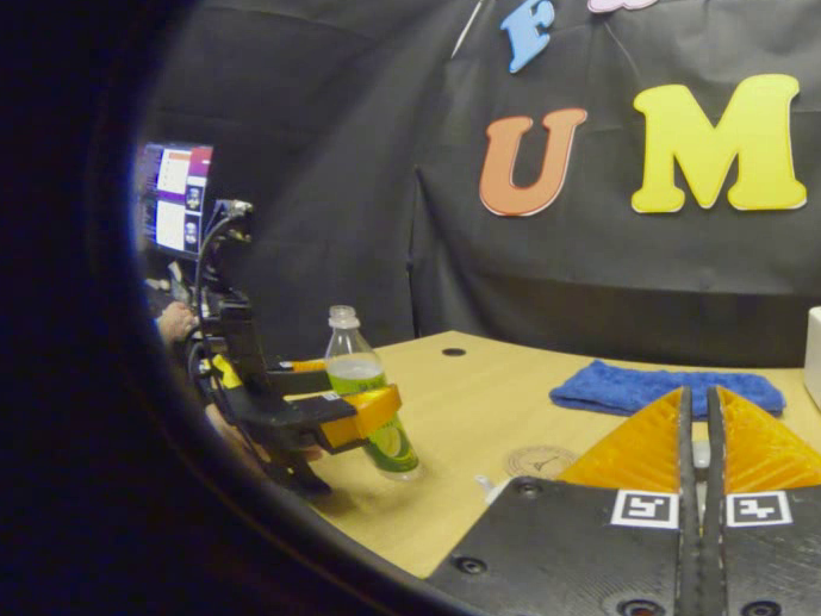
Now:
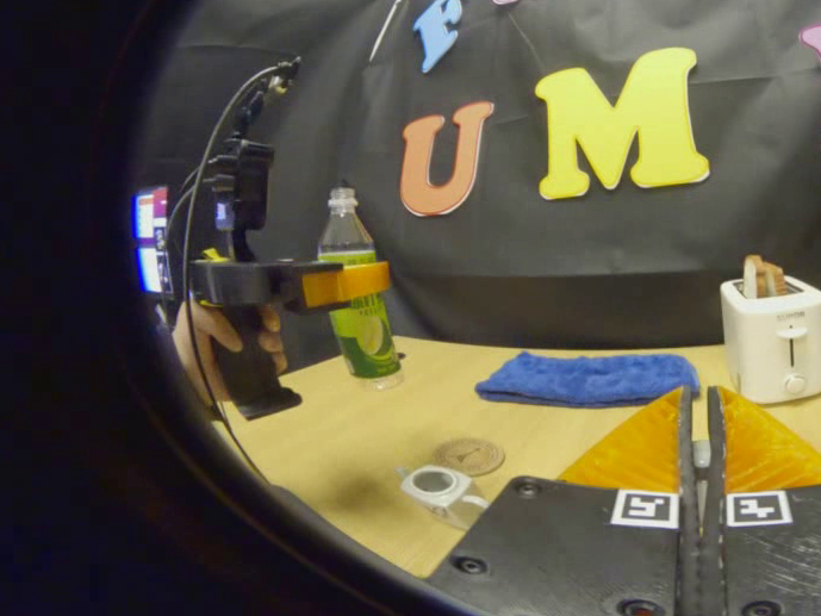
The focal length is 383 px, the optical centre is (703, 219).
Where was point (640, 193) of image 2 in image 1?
[736, 215]
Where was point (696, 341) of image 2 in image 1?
[779, 362]
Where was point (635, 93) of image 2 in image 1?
[737, 116]
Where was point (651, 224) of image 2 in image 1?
[744, 246]
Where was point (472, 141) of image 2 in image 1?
[562, 146]
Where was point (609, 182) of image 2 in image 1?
[705, 202]
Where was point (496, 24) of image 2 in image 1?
[591, 32]
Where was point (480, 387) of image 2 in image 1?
[555, 393]
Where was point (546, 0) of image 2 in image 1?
[644, 13]
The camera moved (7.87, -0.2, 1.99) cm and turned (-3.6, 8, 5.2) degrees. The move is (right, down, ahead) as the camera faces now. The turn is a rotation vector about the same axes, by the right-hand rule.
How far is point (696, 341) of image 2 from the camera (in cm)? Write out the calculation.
In image 1: (779, 362)
Lens distortion: too large to triangulate
Depth by eye: about 70.0 cm
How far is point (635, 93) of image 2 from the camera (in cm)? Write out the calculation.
In image 1: (737, 116)
Lens distortion: too large to triangulate
Depth by eye: about 73.0 cm
